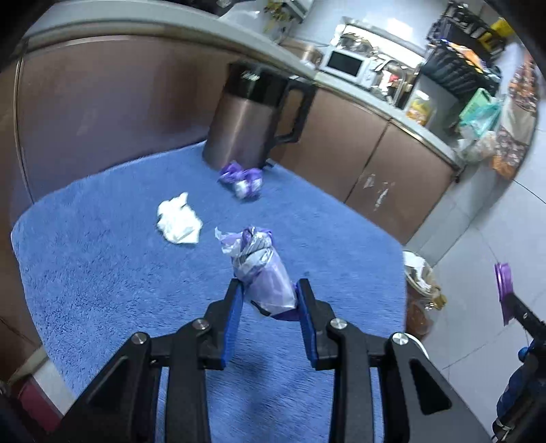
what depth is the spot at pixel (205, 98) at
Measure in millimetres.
442 millimeters
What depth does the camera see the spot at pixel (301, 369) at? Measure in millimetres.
182 millimeters
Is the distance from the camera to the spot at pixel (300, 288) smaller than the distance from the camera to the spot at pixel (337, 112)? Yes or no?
yes
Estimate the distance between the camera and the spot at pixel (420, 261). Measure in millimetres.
821 millimeters
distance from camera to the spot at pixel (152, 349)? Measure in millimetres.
63 millimeters
